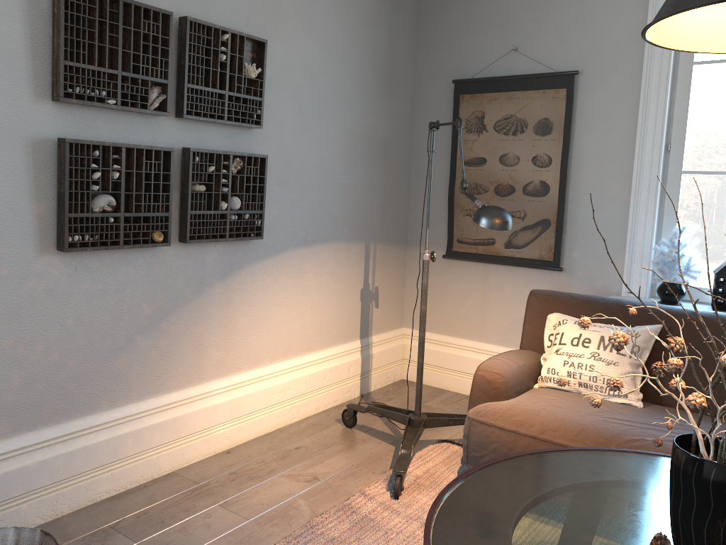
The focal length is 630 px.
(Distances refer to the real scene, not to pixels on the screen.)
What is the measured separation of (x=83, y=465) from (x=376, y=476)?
4.08 feet

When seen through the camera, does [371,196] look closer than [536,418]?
No

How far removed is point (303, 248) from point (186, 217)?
2.79ft

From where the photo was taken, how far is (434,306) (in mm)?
4235

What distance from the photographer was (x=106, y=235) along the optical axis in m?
2.46

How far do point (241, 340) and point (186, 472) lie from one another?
2.20 feet

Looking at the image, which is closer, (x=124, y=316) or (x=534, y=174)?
(x=124, y=316)

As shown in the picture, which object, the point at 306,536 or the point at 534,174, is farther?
the point at 534,174

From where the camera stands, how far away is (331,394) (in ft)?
12.3

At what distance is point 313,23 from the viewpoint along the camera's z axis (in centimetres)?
333

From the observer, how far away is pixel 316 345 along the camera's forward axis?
3649 mm

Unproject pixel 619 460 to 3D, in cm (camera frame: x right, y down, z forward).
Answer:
(81, 61, 199)

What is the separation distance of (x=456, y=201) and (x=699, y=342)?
1726mm

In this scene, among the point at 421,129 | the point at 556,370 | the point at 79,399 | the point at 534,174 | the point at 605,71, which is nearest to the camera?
the point at 79,399

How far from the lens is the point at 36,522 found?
2.36 meters

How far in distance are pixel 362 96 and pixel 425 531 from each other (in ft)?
9.12

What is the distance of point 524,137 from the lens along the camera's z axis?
147 inches

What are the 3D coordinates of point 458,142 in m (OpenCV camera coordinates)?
(0.60, -0.79, 3.99)

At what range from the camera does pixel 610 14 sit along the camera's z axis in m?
3.43

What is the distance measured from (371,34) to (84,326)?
7.74 feet

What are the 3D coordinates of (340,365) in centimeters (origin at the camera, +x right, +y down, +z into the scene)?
(-13, 59, 378)

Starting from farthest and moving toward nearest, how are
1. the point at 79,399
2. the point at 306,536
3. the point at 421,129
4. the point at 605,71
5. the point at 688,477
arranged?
the point at 421,129 > the point at 605,71 > the point at 79,399 > the point at 306,536 > the point at 688,477

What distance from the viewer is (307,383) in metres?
3.55
